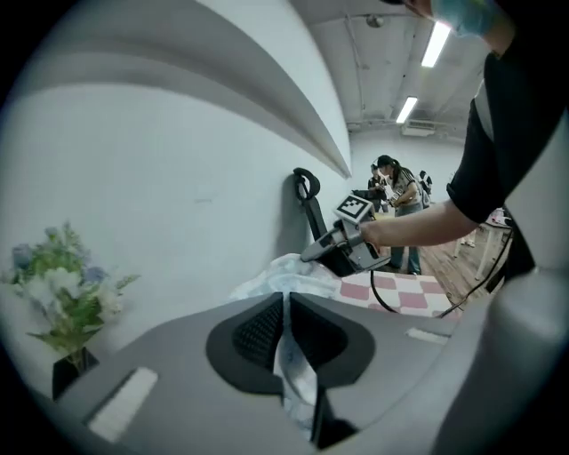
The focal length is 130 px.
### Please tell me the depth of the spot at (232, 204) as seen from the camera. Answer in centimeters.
41cm

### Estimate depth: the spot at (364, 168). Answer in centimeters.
377cm

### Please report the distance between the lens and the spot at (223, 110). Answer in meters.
0.32m

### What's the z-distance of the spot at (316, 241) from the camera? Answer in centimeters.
29cm

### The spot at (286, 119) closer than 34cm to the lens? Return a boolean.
false

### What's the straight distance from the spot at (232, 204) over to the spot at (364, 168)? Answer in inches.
187in

